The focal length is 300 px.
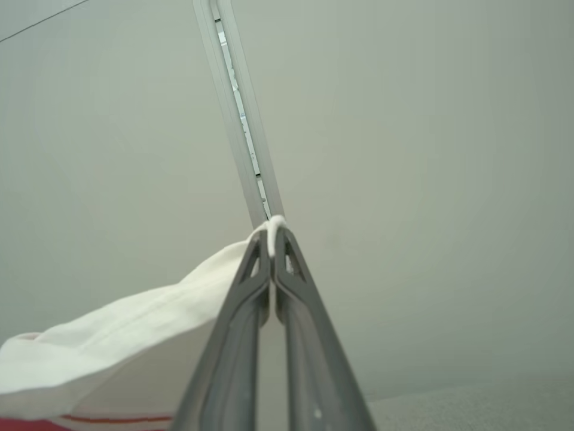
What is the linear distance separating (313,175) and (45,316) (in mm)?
806

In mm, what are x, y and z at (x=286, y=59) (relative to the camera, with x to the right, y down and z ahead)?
(-1, -336, 632)

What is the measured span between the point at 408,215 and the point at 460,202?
108 millimetres

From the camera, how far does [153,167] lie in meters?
0.67

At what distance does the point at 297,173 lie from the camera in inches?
26.15

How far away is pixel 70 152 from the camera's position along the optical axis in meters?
0.67

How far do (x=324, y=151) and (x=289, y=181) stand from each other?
0.10 metres

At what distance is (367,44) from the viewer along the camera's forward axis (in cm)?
61.8

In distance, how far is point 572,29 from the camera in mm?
585

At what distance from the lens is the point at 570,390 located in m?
0.39

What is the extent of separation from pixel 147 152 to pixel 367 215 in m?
0.52

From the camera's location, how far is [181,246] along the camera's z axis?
693 millimetres

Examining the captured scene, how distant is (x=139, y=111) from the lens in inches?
25.56

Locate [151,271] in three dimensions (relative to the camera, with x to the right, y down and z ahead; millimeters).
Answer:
(-337, 140, 704)

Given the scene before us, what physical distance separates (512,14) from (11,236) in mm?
1263

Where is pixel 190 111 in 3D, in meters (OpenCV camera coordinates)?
(-0.220, -0.236, 0.648)

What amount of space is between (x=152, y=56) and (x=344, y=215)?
0.56 metres

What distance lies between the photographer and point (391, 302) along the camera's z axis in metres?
0.68
